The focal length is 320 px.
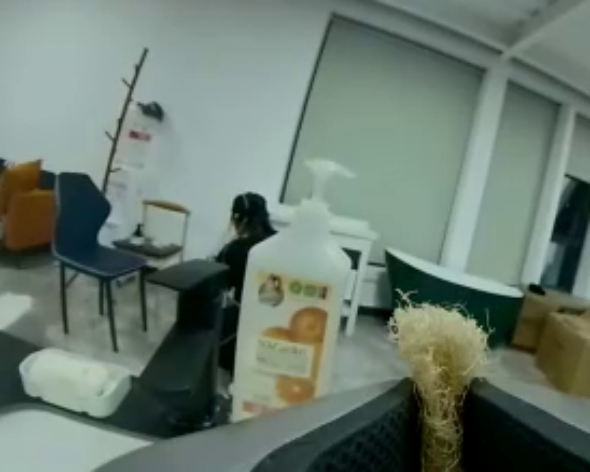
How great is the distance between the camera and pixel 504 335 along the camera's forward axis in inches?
88.61

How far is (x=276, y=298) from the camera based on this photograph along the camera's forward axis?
312mm

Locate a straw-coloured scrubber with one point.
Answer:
(440, 361)

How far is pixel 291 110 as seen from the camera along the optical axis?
2.836 m

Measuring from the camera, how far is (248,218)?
5.580 ft

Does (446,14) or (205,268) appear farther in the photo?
(446,14)

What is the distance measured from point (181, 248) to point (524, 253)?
318.9 centimetres

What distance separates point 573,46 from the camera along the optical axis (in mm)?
1965

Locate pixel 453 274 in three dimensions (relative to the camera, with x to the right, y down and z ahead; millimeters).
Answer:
(1240, 333, 2404)

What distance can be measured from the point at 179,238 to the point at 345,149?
60.33 inches

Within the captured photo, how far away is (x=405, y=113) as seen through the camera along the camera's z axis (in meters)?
2.812

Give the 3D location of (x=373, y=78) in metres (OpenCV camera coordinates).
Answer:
(0.639, -1.461, 2.796)

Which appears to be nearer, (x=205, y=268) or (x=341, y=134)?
(x=205, y=268)

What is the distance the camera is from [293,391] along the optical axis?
0.320 meters

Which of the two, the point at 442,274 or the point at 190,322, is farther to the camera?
the point at 442,274

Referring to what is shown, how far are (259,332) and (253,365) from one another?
0.116 ft

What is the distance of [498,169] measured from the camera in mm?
2752

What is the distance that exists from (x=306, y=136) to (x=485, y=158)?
170.8 cm
